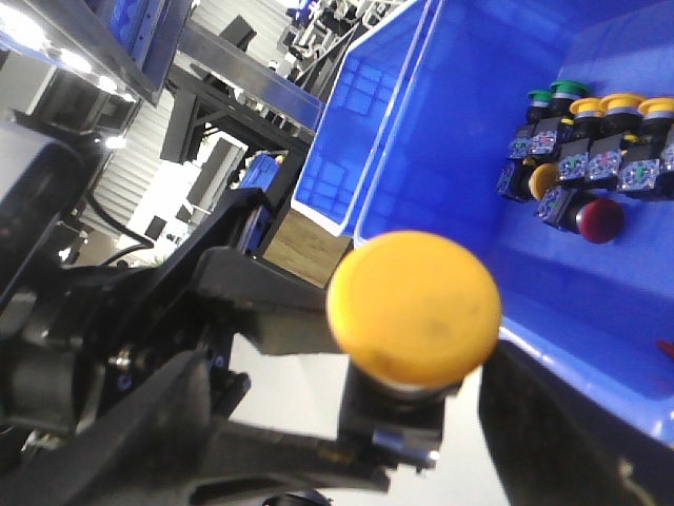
Prompt: Which is farther out, pixel 646,311 or pixel 570,403?
Response: Pixel 646,311.

Prompt: Which is farther out, pixel 637,235 or pixel 641,485?
Response: Pixel 637,235.

Prompt: Which is farther out, pixel 516,76 or pixel 57,141?
Response: Pixel 516,76.

Prompt: Work out how far pixel 592,66 is from the camera's viewpoint. A rough figure will do.
Response: 526 mm.

